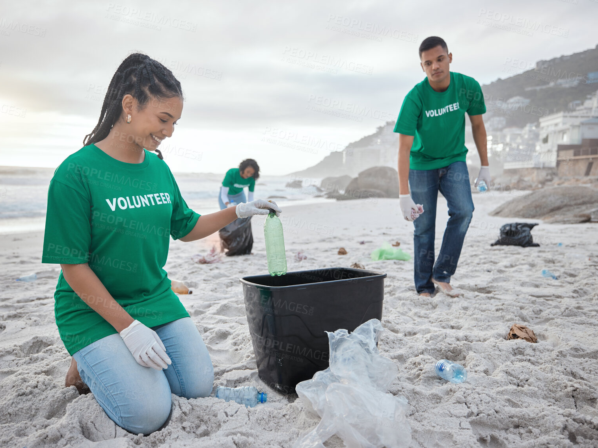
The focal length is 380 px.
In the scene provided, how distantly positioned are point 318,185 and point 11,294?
121 feet

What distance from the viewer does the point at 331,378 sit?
5.39 ft

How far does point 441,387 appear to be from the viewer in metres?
1.84

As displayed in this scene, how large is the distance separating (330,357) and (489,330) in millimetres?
1404

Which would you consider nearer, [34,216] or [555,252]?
[555,252]

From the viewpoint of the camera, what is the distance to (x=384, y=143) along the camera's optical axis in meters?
78.8

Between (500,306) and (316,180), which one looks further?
(316,180)

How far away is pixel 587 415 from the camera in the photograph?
155cm

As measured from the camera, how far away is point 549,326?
102 inches

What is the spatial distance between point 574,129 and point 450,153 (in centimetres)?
4776

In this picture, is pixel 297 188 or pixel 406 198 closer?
pixel 406 198

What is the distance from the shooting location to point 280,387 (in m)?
1.91

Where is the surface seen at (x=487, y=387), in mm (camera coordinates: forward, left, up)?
(1821, -891, -775)

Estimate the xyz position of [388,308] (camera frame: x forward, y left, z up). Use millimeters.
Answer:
(3037, -706, -665)

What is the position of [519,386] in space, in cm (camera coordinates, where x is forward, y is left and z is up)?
(184, -105, -78)

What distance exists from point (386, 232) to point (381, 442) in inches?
245

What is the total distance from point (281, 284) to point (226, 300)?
3.95ft

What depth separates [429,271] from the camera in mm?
3364

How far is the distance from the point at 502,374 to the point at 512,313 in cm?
106

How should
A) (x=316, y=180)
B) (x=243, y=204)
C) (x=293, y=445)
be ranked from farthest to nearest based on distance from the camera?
(x=316, y=180), (x=243, y=204), (x=293, y=445)

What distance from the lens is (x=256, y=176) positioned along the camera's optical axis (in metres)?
7.04

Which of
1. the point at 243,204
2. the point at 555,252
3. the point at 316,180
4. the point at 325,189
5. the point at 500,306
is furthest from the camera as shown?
the point at 316,180

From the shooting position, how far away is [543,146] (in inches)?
1834
